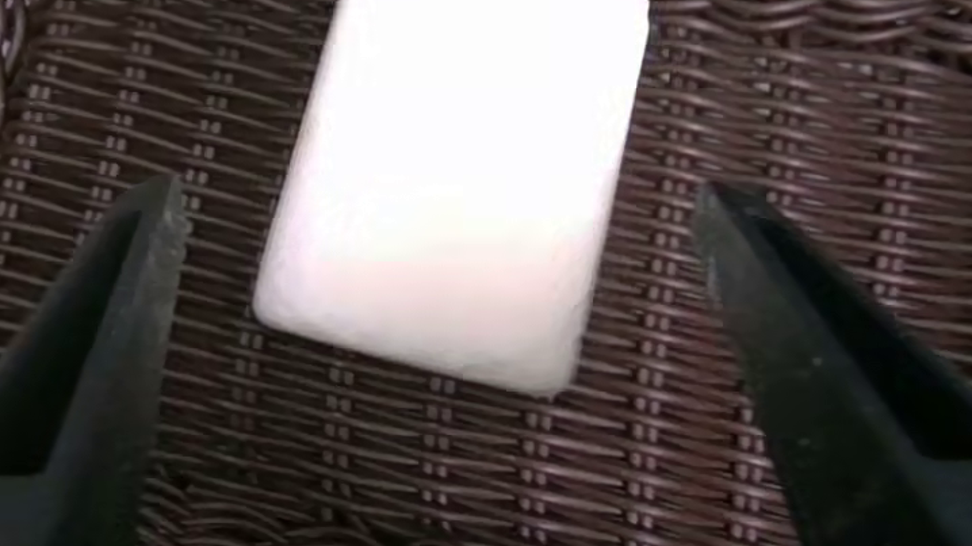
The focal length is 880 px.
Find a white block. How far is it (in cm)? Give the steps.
Pixel: (458, 149)
Opposite edges: (304, 110), (616, 186)
Size in pixels = √((616 − 304)² + (186 − 110)²) = 321 px
Actual size ≈ 6.6 cm
Distance = focal length × actual size ÷ size in pixels = 880 × 6.6 ÷ 321 = 18.1 cm
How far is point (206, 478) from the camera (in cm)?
19.8
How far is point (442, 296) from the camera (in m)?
0.173
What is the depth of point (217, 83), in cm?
21.0
